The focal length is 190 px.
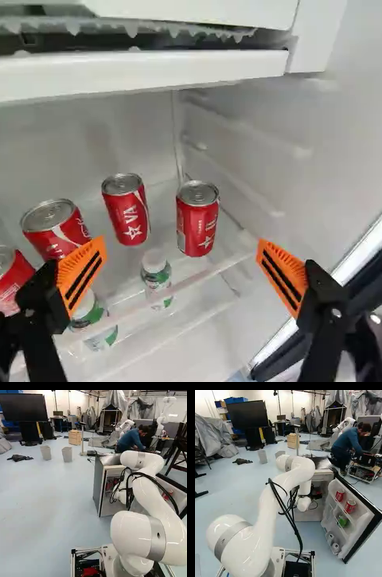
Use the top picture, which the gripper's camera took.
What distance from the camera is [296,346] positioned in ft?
0.99

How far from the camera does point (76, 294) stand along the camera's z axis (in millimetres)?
122

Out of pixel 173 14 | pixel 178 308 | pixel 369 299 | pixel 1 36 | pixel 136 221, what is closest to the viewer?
pixel 1 36

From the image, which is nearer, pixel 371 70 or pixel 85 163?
pixel 371 70

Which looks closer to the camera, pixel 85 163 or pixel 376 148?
pixel 376 148

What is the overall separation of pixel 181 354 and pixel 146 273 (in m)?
0.33

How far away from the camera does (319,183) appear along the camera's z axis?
197 millimetres

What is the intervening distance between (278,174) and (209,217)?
9.8cm

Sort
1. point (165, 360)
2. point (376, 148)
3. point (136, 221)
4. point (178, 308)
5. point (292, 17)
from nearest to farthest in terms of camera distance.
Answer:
point (292, 17) < point (376, 148) < point (136, 221) < point (178, 308) < point (165, 360)

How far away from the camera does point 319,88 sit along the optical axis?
0.17m

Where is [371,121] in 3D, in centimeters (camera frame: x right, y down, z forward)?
(13.7, -5.3, 14.9)

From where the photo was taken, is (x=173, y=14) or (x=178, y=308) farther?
(x=178, y=308)

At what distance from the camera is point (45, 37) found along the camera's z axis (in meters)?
0.08

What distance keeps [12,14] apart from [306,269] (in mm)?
194

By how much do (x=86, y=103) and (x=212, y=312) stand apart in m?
0.47

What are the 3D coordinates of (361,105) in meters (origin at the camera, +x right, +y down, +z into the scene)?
(0.132, -0.066, 0.151)

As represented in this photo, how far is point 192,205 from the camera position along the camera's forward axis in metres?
0.23

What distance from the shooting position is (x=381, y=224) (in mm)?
168

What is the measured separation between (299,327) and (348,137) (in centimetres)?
15.3

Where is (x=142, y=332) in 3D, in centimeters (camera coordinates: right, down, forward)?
(-9.1, 26.3, 33.8)

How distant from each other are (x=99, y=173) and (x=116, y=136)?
0.09m

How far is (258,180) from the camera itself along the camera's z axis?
26.8 centimetres

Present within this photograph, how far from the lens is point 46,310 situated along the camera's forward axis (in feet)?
0.32
